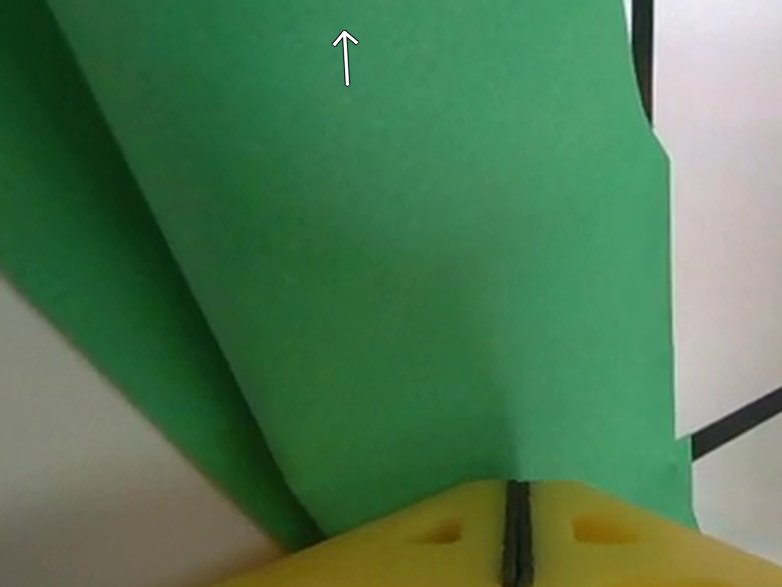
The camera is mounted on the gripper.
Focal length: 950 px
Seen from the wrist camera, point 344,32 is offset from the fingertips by 1.4cm to the left.
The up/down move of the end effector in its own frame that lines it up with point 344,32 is 5.0cm up.
